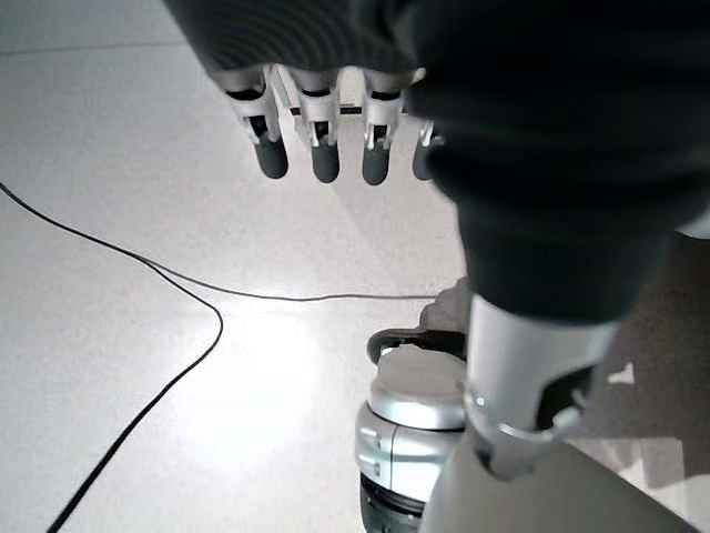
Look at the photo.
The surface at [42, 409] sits 587 millimeters from the camera.
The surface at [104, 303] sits 608 millimeters from the camera.
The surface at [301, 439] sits 555 millimeters from the camera.
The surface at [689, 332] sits 535 millimeters from the camera.
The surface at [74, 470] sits 567 millimeters from the camera.
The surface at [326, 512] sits 536 millimeters from the camera.
